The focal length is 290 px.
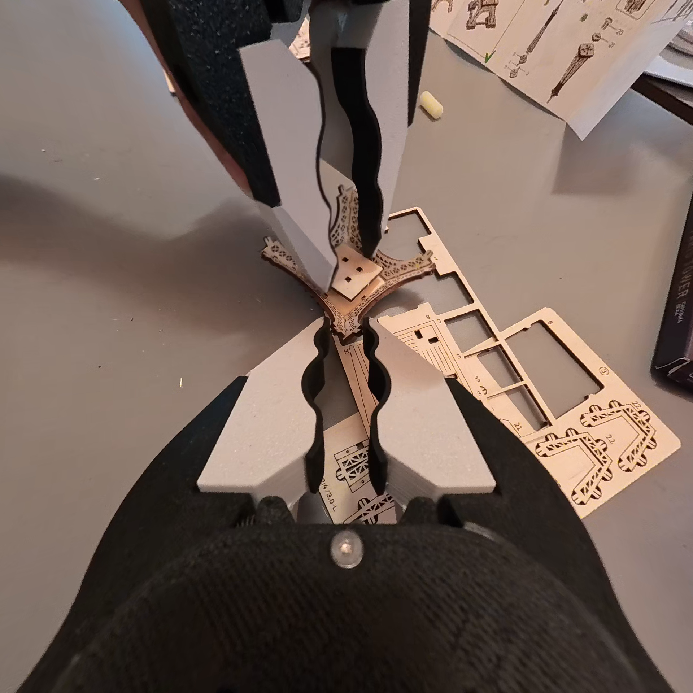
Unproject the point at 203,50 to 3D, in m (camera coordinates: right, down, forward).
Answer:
(-0.034, -0.071, 0.070)

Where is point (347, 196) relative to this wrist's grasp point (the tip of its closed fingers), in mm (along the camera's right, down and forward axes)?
(1, -71, 14)

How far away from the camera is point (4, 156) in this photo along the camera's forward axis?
253mm

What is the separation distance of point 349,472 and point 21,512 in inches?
6.41

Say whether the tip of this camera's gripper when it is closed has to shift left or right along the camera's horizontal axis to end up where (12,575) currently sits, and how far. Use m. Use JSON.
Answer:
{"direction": "left", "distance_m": 0.153}

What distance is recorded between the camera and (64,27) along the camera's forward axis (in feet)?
1.127

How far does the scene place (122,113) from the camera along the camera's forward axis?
10.70 inches

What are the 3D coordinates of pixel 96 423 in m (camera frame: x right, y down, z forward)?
(-0.137, 0.042, 0.159)

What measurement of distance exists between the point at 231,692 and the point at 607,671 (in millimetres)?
49

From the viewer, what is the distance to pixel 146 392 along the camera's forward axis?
0.165m

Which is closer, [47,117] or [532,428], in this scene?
[532,428]

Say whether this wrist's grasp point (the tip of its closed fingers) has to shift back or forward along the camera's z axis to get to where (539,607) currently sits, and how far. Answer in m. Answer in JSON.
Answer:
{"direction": "back", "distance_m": 0.109}

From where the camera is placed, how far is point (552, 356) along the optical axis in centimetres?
16.4

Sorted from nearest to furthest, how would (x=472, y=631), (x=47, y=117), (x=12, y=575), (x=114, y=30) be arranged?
(x=472, y=631), (x=12, y=575), (x=47, y=117), (x=114, y=30)

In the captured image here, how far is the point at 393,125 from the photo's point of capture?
122 millimetres

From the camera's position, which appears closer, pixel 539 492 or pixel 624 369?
pixel 539 492

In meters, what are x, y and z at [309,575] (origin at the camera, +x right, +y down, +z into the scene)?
(-0.006, 0.036, 0.046)

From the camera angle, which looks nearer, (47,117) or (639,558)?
(639,558)

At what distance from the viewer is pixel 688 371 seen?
0.473 ft

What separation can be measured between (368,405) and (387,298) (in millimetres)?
69

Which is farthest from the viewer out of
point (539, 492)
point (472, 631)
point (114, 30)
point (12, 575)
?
point (114, 30)

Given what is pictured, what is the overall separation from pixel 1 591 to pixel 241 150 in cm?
21.4

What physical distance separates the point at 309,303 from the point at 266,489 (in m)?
0.134

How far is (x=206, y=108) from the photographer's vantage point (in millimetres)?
77

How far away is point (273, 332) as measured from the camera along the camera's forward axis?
0.580 ft

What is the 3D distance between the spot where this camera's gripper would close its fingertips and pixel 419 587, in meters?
0.120

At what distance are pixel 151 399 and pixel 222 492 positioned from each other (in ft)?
0.431
